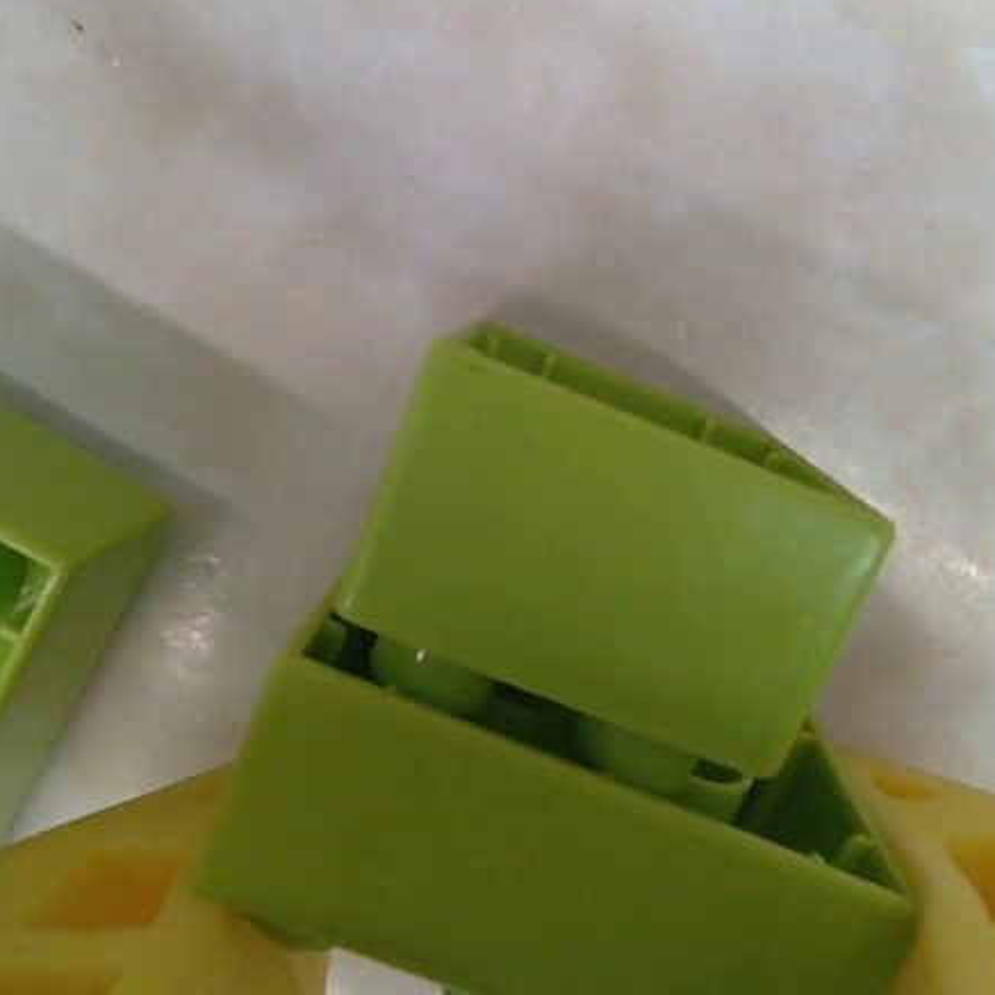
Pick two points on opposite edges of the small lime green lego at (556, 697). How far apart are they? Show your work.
Actual span ≈ 4.5 cm
Edges: (327, 606), (872, 824)
Span in the image = √((872 - 327)² + (824 - 606)²) = 587 px
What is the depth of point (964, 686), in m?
0.090
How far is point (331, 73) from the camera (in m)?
0.080
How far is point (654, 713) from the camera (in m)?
0.062
